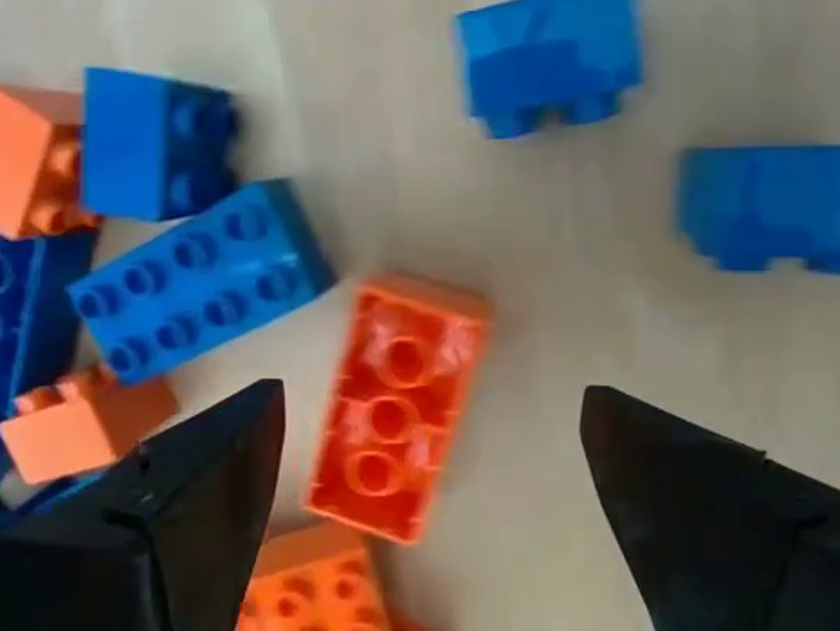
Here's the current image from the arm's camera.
> Which side edge, right or left, would the blue block near (233, 267) leave the frame through if it took the shortest horizontal path out?
(A) left (B) right
A
> Because of the orange block near (85, 417), which side of the frame is the risky lane, left or right?
(A) left (B) right
A
> Suppose the blue block near (233, 267) slid a tiny bit right within the picture. Would its on-screen distance from the orange block near (85, 417) grow?
(A) yes (B) no
A
